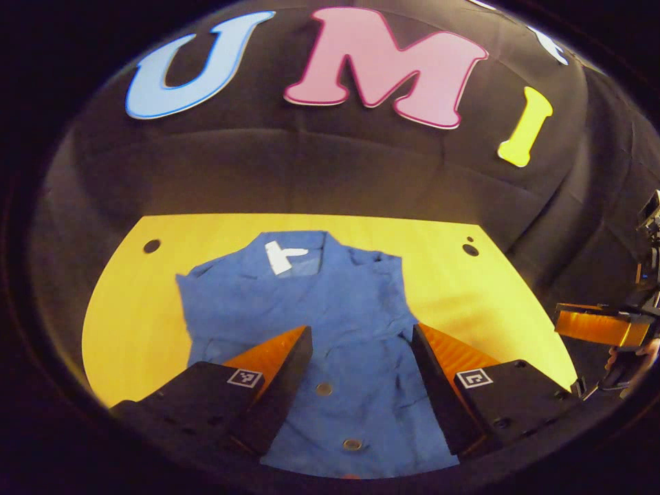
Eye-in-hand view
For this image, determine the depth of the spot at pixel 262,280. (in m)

about 0.392 m

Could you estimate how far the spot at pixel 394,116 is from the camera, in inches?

about 13.5 in

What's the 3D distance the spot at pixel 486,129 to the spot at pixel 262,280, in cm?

about 60.1 cm

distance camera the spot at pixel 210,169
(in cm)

about 40.0 cm

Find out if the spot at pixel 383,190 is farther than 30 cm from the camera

yes

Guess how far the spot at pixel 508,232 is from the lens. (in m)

about 0.678 m

